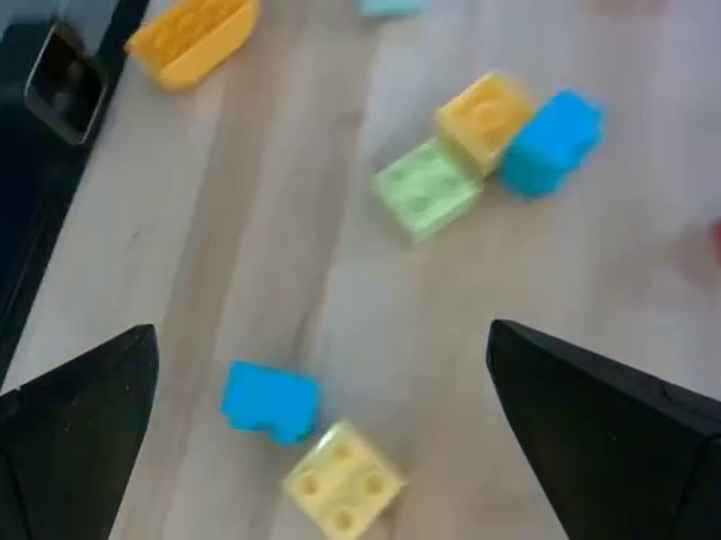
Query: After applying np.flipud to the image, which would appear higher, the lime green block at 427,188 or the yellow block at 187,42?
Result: The lime green block
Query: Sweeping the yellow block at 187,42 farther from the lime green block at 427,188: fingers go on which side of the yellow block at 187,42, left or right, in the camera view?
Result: Right
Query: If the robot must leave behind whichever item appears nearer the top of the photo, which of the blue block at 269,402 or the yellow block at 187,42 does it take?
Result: The blue block
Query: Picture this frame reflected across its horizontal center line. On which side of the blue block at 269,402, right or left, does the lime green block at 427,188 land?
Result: Right
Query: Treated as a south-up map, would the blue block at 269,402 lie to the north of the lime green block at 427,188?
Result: Yes
